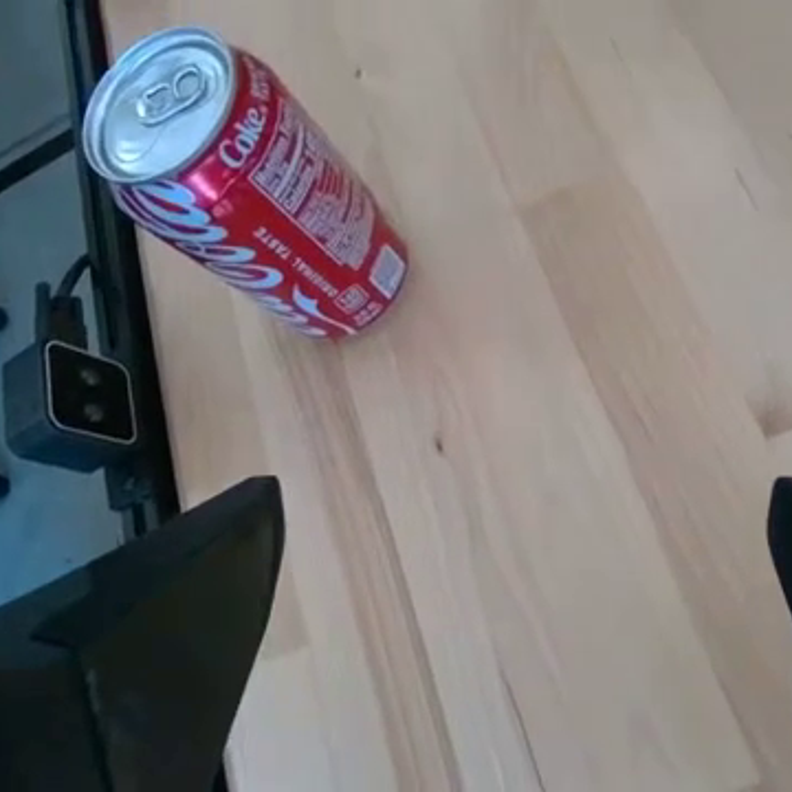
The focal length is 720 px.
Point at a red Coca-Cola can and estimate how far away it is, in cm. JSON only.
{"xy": [216, 161], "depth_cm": 20.9}
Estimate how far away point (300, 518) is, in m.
0.299
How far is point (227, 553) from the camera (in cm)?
8.3
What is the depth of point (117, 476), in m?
0.326
